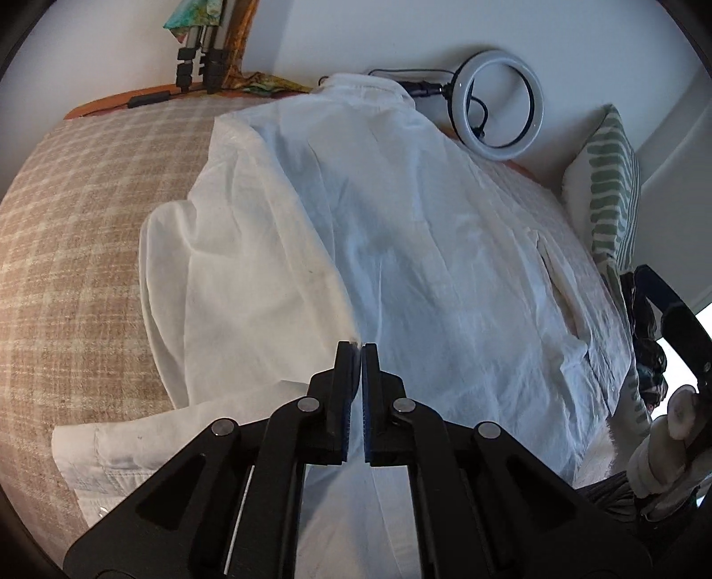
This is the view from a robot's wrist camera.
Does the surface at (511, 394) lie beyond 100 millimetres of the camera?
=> yes
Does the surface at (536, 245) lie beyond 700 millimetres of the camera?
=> no
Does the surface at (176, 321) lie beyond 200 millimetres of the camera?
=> no
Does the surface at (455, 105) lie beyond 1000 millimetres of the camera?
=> no
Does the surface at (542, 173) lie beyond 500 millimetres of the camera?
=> yes
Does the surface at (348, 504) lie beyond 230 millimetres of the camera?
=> no
